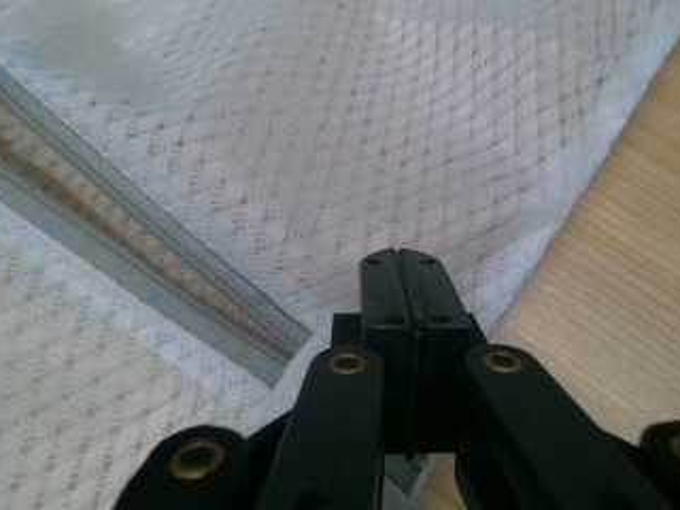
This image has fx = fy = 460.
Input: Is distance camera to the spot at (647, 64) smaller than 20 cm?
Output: Yes
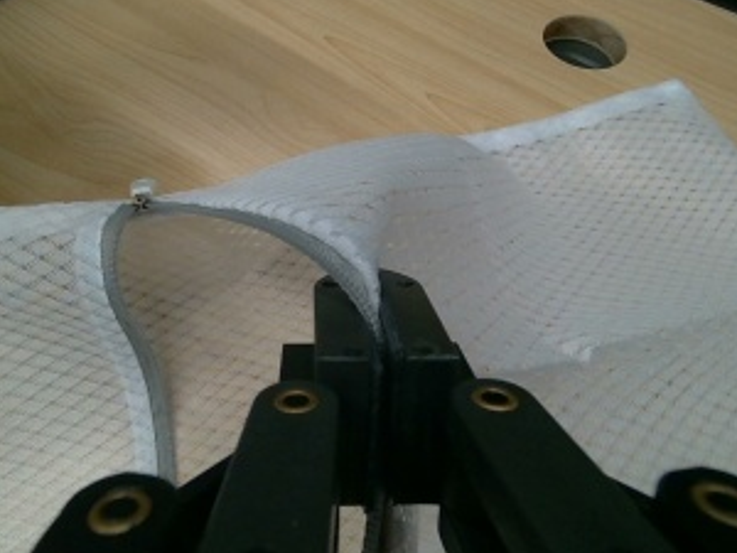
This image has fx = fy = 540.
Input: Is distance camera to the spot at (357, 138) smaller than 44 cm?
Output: Yes
